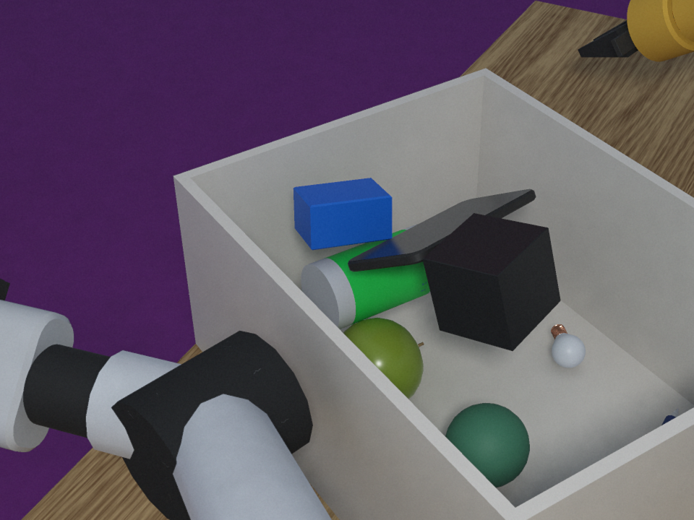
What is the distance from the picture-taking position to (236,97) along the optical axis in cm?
313.9

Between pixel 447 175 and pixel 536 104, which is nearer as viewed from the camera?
pixel 536 104

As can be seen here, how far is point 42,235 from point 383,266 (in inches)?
78.02

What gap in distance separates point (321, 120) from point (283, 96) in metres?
0.172

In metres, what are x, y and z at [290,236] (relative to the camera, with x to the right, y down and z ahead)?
(-0.047, -0.020, 0.938)

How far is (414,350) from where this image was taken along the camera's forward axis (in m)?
0.853

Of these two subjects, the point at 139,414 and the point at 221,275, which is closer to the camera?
the point at 139,414

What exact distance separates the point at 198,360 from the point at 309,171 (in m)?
0.259

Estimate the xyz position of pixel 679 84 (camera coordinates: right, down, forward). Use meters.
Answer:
(0.382, -0.201, 1.292)

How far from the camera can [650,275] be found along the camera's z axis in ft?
2.861

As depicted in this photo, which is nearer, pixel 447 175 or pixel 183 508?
pixel 183 508

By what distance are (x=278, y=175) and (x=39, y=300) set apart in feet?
5.498

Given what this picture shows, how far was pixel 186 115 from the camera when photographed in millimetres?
3065

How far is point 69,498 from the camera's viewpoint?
82.2 centimetres

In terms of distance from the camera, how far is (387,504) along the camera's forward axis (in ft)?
2.351

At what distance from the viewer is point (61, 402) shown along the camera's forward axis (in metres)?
0.708

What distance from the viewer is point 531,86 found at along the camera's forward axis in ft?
4.251
